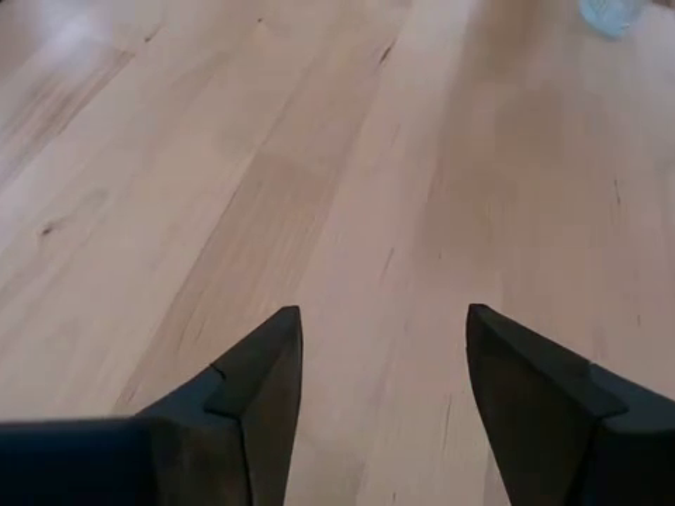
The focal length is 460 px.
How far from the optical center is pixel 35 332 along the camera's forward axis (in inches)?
6.88

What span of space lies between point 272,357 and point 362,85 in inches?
9.85

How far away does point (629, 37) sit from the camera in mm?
393

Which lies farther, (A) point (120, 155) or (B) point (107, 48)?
(B) point (107, 48)

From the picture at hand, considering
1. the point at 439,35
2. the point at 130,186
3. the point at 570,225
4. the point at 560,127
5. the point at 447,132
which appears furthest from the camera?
the point at 439,35

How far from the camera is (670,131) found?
326 millimetres

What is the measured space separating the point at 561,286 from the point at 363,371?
0.384 feet

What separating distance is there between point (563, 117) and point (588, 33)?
5.17 inches

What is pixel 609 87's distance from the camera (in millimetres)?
343

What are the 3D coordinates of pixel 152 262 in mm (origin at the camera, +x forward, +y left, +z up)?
(200, 81, -4)

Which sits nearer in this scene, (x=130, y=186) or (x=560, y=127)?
(x=130, y=186)

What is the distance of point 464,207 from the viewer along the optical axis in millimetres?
250

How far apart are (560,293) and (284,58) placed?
0.215 metres

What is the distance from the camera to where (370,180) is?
24.8 centimetres

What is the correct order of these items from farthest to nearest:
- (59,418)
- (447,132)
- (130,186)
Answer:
(447,132) → (130,186) → (59,418)

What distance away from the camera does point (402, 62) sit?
313 mm

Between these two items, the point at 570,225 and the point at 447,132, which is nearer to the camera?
the point at 570,225

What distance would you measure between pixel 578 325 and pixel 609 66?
0.249 meters

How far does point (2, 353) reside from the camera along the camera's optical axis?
169 millimetres

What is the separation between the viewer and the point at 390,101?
287 millimetres

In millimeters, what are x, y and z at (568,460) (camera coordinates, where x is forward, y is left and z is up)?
(66, -33, -30)

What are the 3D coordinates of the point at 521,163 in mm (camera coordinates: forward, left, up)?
(278, -112, 54)

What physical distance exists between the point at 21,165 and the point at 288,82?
0.497 ft
